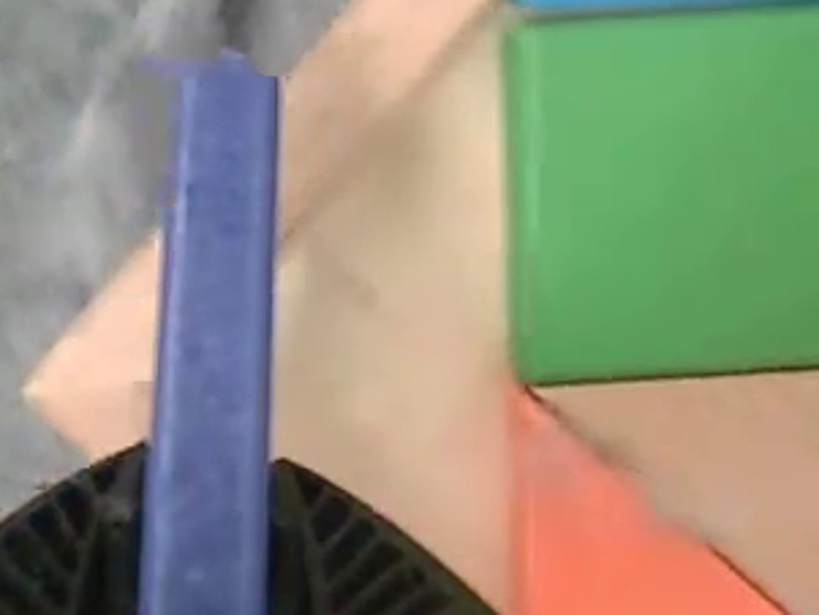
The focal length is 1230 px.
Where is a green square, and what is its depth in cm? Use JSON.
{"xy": [695, 156], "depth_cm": 12.4}
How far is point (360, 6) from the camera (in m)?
0.124
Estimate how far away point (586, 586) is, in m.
0.133
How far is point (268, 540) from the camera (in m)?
0.112
